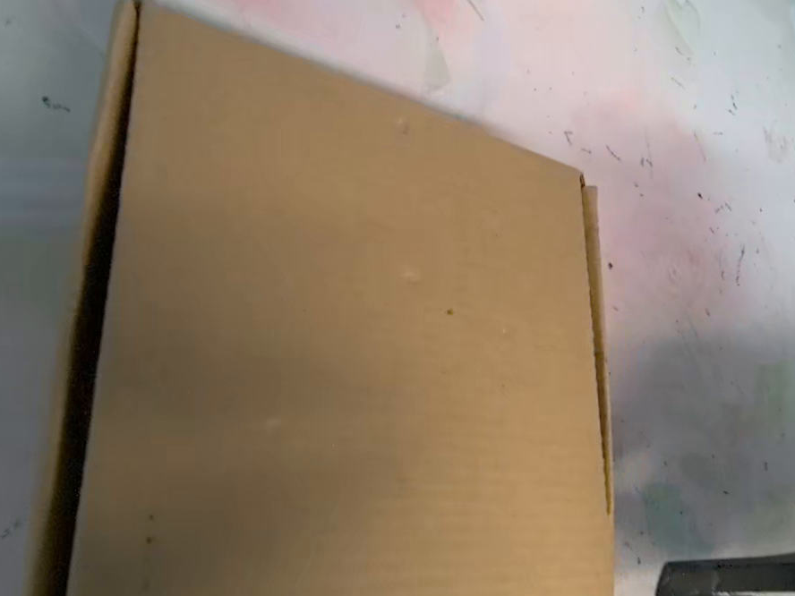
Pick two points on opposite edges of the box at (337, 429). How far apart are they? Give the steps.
Actual size ≈ 14.8 cm
Opposite edges: (55, 429), (607, 429)
Apparent size = 607 - 55 = 552 px
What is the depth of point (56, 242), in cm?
17.6
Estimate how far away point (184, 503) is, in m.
0.127
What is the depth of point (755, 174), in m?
0.392
